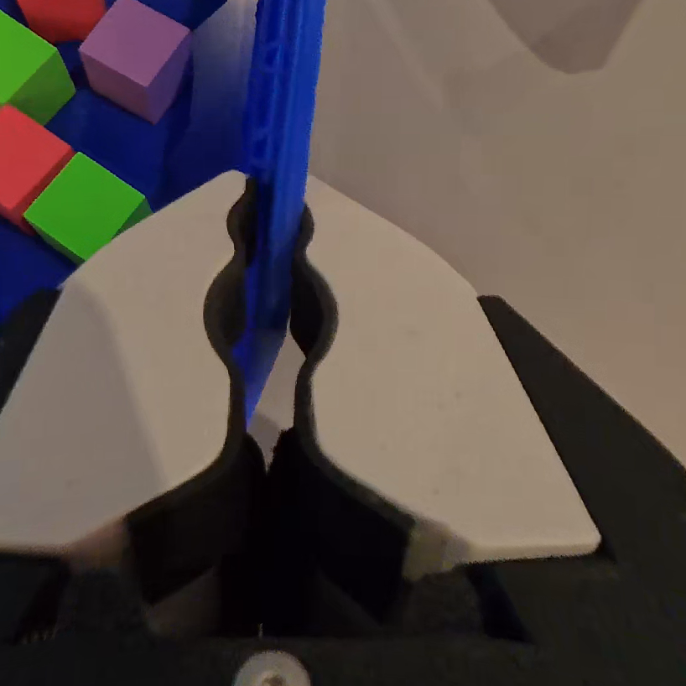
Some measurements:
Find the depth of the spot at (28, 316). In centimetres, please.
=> ~8.7 centimetres
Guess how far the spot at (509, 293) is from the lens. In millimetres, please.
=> ~226 millimetres
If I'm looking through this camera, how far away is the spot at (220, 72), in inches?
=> ~8.6 inches
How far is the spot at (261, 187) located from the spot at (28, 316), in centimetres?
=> ~5.5 centimetres
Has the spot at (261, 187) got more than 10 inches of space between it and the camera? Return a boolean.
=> False
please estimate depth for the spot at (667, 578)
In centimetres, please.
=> ~7.0 centimetres
